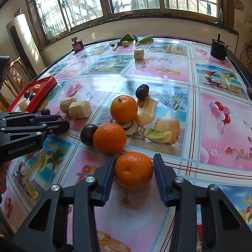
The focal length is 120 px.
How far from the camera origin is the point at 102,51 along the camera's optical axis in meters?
0.388

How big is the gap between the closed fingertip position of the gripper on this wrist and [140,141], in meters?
0.024

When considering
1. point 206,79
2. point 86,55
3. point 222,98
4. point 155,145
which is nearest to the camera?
point 155,145

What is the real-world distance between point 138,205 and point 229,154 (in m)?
0.122

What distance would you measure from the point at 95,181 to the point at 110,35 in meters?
1.402

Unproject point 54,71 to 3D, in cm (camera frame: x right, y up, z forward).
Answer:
(-30.2, 22.7, 39.6)

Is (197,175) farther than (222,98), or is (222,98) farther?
(222,98)

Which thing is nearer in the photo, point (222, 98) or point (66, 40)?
point (222, 98)

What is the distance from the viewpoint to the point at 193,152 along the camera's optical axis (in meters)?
0.117

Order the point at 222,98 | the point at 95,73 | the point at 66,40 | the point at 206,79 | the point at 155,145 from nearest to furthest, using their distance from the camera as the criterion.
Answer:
the point at 155,145
the point at 222,98
the point at 206,79
the point at 95,73
the point at 66,40

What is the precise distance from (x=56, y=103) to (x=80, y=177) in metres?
0.179

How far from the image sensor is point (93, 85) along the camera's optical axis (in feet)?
0.768

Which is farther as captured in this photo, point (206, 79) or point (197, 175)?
point (206, 79)

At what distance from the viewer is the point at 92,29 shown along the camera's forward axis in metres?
0.986

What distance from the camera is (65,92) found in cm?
24.6

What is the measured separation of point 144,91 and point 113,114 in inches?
2.35

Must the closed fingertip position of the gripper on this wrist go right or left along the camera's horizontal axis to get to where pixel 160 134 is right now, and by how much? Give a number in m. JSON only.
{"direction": "right", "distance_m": 0.032}

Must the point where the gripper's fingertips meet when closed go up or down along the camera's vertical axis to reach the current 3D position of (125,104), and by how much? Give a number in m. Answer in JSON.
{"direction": "up", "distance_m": 0.064}

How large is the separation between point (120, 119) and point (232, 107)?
0.609 ft

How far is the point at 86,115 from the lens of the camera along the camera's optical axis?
17.4cm

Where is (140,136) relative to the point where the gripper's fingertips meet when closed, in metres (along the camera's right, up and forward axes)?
(0.007, 0.026, 0.017)

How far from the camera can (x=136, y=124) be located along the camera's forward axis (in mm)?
156

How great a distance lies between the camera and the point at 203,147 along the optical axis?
117 mm

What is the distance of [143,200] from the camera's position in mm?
100

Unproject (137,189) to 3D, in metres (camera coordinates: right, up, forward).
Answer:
(0.009, -0.056, 0.096)

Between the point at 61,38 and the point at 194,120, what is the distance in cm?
188.3

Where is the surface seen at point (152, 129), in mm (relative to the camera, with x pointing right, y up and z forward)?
(34, -5, 146)
